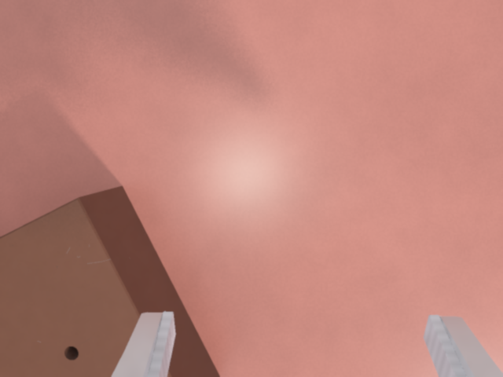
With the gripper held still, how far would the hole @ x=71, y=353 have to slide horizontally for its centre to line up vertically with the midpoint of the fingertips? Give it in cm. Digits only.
7.1
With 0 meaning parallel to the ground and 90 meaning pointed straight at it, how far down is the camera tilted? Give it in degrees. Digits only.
84
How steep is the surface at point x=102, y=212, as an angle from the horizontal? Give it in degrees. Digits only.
90
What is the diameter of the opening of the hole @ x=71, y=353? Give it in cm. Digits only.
0.4
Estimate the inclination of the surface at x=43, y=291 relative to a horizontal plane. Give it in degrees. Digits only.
0
